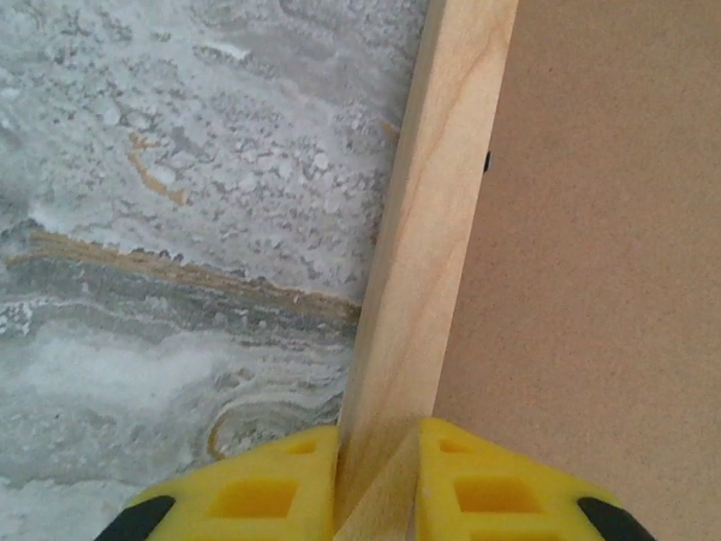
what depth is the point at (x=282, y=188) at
About 10.0 cm
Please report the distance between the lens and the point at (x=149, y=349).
About 9.4 cm
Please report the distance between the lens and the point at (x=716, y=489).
About 12.3 cm
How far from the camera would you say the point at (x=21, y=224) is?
About 8.9 cm
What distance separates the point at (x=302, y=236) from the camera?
About 10.1 cm
